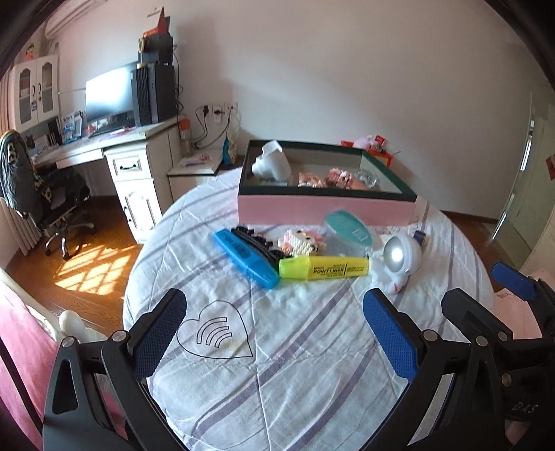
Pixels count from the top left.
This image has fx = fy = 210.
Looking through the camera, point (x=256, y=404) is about 11.5 cm away.
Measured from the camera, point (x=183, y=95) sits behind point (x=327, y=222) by 87.9 cm.
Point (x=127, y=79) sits 87.7 cm from the camera.
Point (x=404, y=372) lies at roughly 5.5 cm from the camera.
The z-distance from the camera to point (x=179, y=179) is 110.3 cm.
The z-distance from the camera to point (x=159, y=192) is 102.4 cm.
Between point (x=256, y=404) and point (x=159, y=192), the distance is 113.6 cm.
